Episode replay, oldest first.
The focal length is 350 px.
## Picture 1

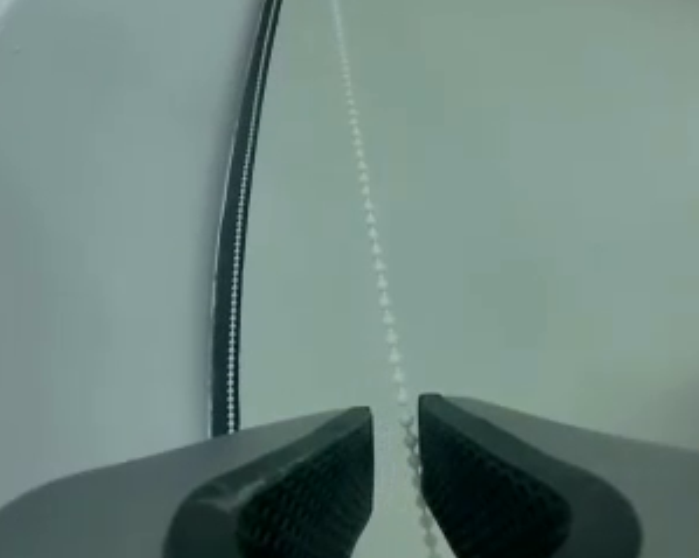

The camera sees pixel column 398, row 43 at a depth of 31.6 cm.
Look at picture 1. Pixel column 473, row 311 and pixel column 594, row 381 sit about 11.7 cm from each other.
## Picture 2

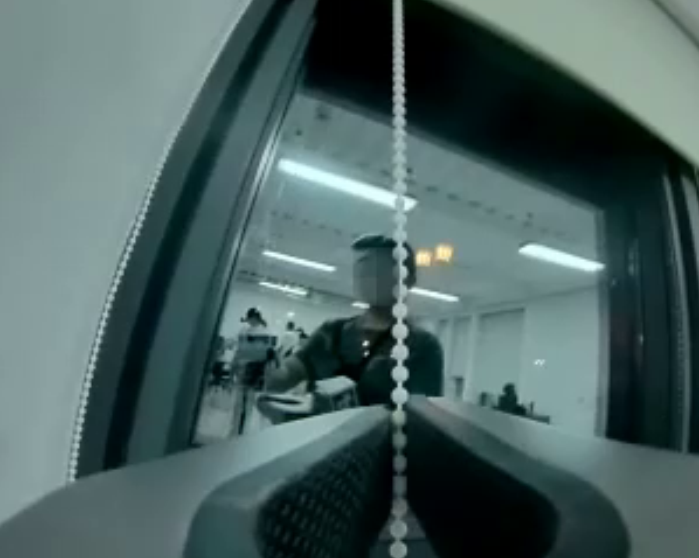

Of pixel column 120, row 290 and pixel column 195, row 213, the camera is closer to pixel column 120, row 290.
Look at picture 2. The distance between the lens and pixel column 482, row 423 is 8.5 cm.
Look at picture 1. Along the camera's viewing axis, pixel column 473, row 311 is 25.5 cm out.
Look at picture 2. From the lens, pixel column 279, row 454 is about 7.6 cm away.
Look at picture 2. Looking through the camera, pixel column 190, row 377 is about 30.5 cm away.
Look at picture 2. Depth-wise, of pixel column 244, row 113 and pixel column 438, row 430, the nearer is pixel column 438, row 430.
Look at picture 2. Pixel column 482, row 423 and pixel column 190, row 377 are 28.5 cm apart.
